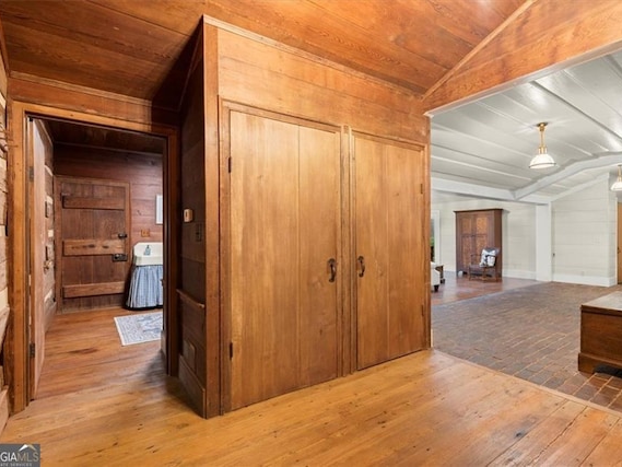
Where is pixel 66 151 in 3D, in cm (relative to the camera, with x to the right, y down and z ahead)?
(-352, -118, 492)

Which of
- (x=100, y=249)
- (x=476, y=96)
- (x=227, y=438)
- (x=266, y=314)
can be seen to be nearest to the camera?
(x=227, y=438)

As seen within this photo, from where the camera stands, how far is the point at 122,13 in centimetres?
194

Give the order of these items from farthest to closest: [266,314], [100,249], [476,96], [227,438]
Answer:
[100,249]
[476,96]
[266,314]
[227,438]

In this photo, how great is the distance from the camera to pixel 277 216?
91.0 inches

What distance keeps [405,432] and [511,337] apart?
2.57 m

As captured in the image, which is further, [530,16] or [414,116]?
[414,116]

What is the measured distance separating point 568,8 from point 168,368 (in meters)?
3.91

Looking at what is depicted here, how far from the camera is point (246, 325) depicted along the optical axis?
220 cm

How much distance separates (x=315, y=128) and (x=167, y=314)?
192 centimetres

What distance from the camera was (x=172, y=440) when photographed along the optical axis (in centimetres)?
186

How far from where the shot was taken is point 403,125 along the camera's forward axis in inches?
119

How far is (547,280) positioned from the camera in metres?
8.45

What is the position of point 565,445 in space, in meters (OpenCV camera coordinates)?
(1.34, 1.12, 1.73)

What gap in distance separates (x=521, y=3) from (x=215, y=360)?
3243 mm

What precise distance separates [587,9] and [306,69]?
1844mm

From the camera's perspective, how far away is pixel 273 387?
7.54ft

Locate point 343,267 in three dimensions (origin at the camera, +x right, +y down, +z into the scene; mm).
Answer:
(259, 265, 2609)

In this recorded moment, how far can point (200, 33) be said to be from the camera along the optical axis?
2.10m

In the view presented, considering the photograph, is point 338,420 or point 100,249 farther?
point 100,249

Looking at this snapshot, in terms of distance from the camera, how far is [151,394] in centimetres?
243

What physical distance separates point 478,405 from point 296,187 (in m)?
1.89

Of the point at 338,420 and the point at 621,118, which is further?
the point at 621,118
